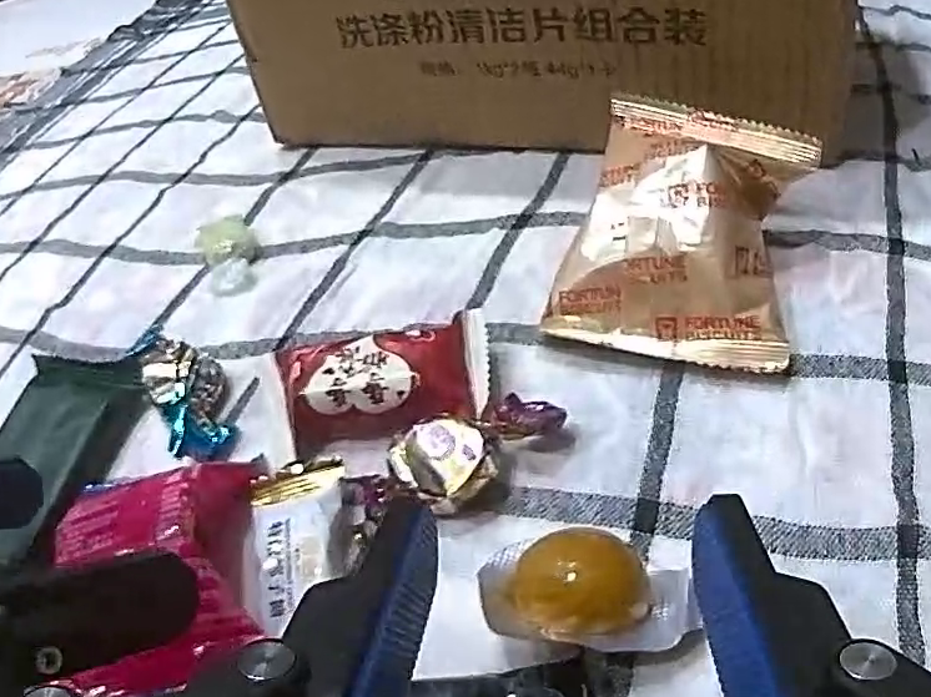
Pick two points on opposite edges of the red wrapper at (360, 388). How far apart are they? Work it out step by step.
Physical size ~ 5.2 cm
Opposite edges: (286, 405), (487, 362)
Size in the image = sqrt((487 - 286)**2 + (405 - 362)**2) = 206 px
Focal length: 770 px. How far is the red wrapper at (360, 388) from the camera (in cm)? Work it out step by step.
Depth = focal length * physical size / size in the image = 770 * 5.2 / 206 = 19.4 cm
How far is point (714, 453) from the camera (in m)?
0.176
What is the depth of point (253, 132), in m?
0.328
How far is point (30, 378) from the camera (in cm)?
22.3
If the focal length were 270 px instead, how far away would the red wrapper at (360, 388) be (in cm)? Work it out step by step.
Depth = focal length * physical size / size in the image = 270 * 5.2 / 206 = 6.8 cm
